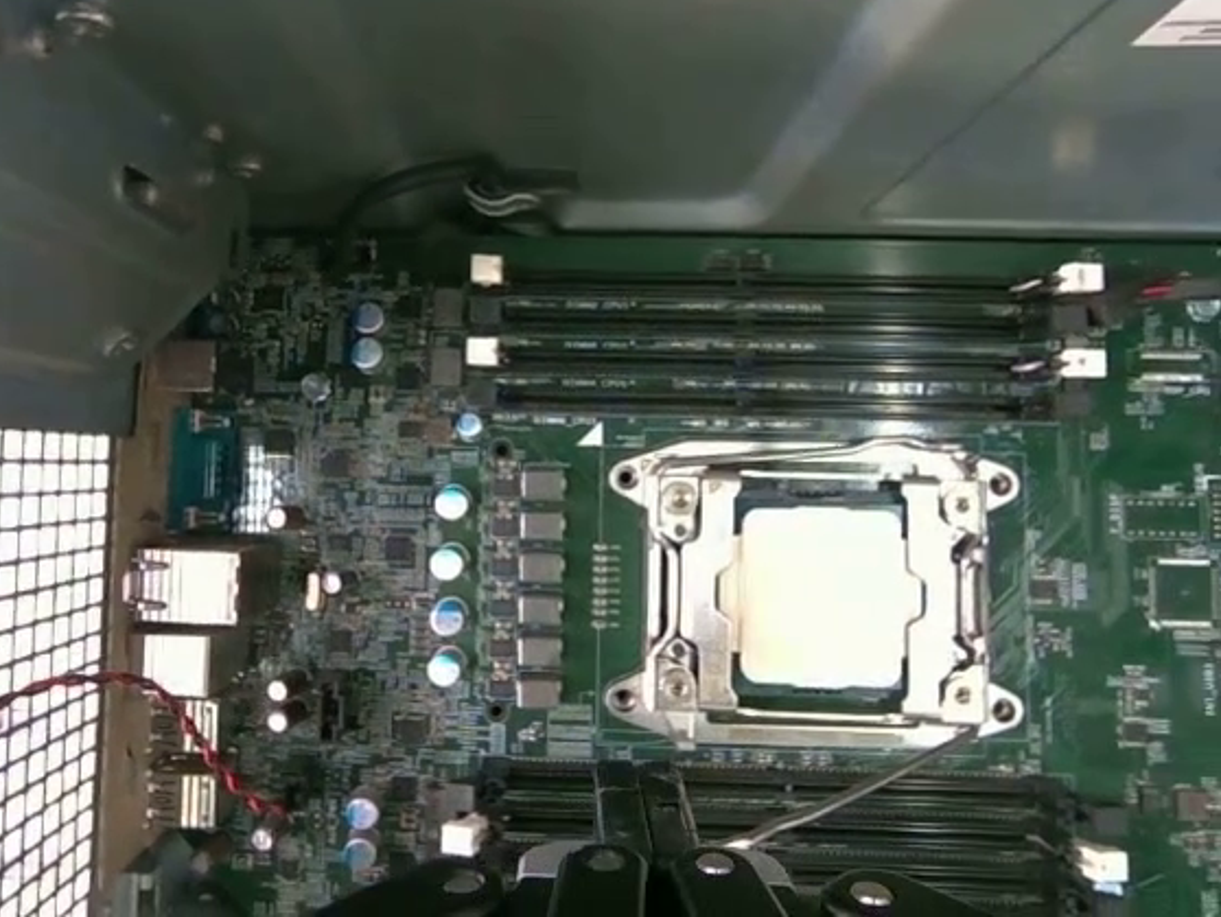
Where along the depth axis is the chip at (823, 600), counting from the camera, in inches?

8.3 inches

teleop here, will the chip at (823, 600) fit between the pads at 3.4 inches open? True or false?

true

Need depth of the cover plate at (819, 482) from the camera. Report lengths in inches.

8.5 inches

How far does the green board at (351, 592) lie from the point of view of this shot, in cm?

22.3 centimetres

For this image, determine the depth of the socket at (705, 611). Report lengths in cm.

21.3 centimetres

